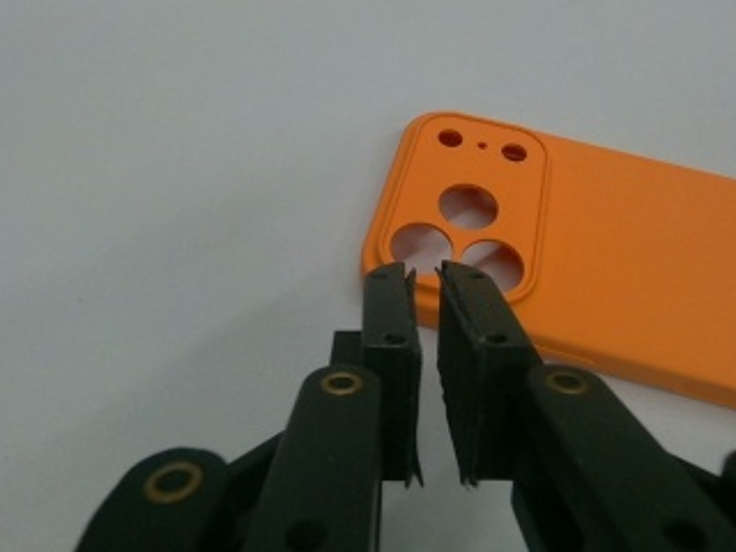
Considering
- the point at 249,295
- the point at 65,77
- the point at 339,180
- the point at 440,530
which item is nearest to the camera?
the point at 440,530

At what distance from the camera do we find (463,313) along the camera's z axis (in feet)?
0.27

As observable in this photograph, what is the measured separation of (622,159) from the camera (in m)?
0.16

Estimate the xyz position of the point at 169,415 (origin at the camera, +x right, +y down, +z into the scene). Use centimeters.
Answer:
(-4.8, 3.4, 12.2)

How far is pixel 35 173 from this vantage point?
0.522ft

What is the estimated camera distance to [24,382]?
12.4 cm

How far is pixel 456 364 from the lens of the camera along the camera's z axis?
0.08 metres

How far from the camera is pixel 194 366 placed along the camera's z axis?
0.421 feet

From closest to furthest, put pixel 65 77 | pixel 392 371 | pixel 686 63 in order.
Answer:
pixel 392 371
pixel 65 77
pixel 686 63

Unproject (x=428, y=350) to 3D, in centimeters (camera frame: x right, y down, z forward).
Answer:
(1.5, 1.9, 12.6)

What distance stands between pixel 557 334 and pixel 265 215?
0.299 ft

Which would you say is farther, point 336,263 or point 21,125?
point 21,125

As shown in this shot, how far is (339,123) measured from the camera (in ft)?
0.58

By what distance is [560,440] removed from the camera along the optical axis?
0.06 meters

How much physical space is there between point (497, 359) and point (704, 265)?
0.346 ft

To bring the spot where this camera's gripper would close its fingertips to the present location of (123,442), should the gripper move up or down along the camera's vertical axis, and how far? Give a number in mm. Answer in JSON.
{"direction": "down", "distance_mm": 32}

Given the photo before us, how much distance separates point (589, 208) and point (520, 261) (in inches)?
1.23

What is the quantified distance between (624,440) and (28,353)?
137mm

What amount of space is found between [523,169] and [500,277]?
0.04 metres

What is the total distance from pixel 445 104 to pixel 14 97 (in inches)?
6.08

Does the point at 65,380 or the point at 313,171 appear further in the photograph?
the point at 313,171

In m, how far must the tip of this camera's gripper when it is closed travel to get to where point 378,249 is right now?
0.02

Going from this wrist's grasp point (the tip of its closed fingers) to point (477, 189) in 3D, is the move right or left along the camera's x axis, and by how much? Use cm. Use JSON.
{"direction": "right", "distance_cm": 2.3}

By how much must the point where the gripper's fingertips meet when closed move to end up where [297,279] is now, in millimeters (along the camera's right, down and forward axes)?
(-30, -7, 30)

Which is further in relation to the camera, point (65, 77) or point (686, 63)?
point (686, 63)

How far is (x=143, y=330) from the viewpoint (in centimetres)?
13.3

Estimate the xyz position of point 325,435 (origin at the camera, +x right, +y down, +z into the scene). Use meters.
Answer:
(-0.005, 0.018, 0.058)
